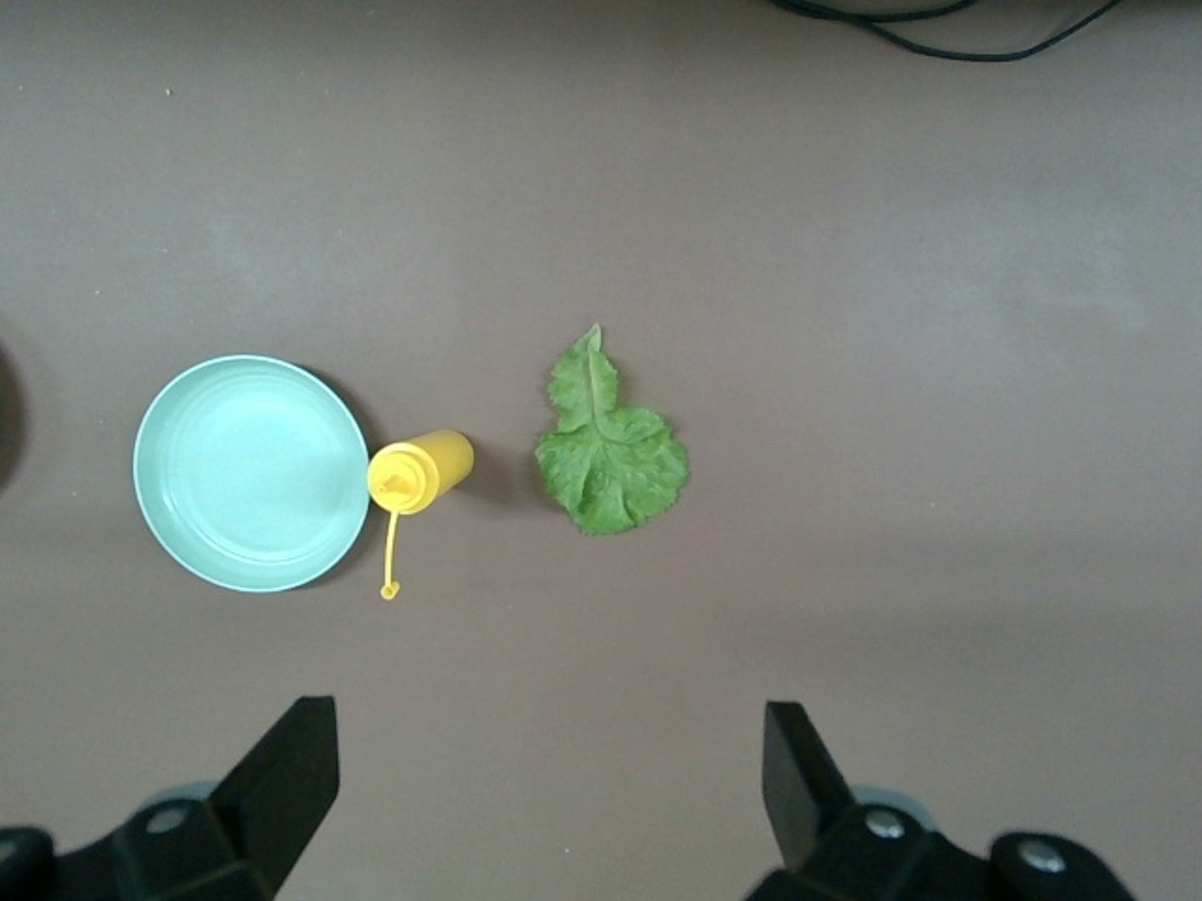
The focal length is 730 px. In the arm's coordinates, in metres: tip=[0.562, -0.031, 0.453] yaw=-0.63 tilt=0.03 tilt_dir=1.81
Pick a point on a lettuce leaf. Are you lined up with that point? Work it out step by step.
Lettuce leaf: at (615, 468)
Where the gripper would land: (601, 475)
Error right in the picture ~ 0.011 m
Error up in the picture ~ 0.007 m
Picture right, in the arm's axes = (cos(yaw), sin(yaw)) = (cos(-0.63), sin(-0.63)) = (0.808, -0.589)
Picture up, in the arm's axes = (-sin(yaw), cos(yaw)) = (0.589, 0.808)
Move = error right * picture right + error up * picture up = 0.011 * (0.808, -0.589) + 0.007 * (0.589, 0.808) = (0.013, -0.001) m
Goal = tip + move = (0.562, -0.031) + (0.013, -0.001) = (0.575, -0.032) m
Length of the move = sqrt(0.013**2 + (-0.001)**2) = 0.013 m
Lined up (within 0.02 m)? 0.013 < 0.02, so yes
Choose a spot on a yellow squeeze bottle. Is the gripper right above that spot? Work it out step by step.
Yellow squeeze bottle: at (410, 473)
Where the gripper would land: (601, 475)
Error right in the picture ~ -0.119 m
Error up in the picture ~ 0.020 m
Picture right, in the arm's axes = (cos(yaw), sin(yaw)) = (cos(-0.63), sin(-0.63)) = (0.808, -0.589)
Picture up, in the arm's axes = (-sin(yaw), cos(yaw)) = (0.589, 0.808)
Move = error right * picture right + error up * picture up = -0.119 * (0.808, -0.589) + 0.020 * (0.589, 0.808) = (-0.084, 0.086) m
Goal = tip + move = (0.562, -0.031) + (-0.084, 0.086) = (0.478, 0.055) m
Length of the move = sqrt((-0.084)**2 + 0.086**2) = 0.120 m
Lined up (within 0.02 m)? 0.120 >= 0.02, so no
